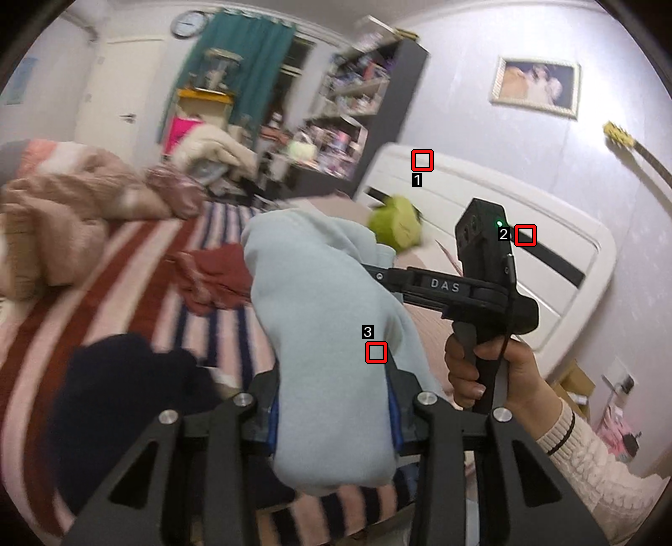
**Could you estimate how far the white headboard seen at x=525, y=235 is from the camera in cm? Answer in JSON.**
{"answer_cm": 74.7}

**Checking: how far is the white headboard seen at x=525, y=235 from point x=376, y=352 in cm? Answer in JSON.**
{"answer_cm": 96.2}

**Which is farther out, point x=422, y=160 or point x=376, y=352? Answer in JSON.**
{"answer": "point x=422, y=160"}

